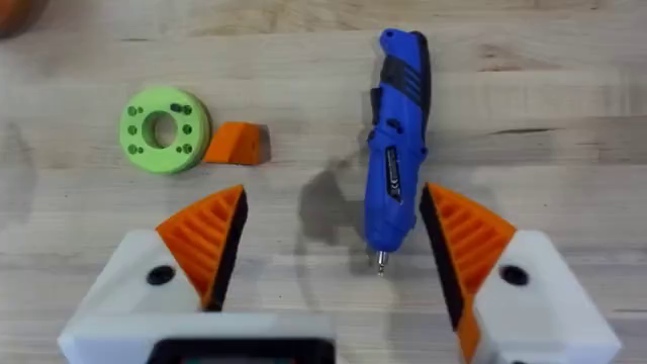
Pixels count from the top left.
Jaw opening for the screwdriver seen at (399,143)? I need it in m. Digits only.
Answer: 0.053
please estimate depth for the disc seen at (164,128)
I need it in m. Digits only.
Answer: 0.386
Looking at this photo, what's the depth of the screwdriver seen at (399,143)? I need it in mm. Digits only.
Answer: 327
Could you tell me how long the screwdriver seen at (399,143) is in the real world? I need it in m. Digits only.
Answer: 0.198
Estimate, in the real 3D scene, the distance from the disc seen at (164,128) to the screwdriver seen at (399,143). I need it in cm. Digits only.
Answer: 24.3
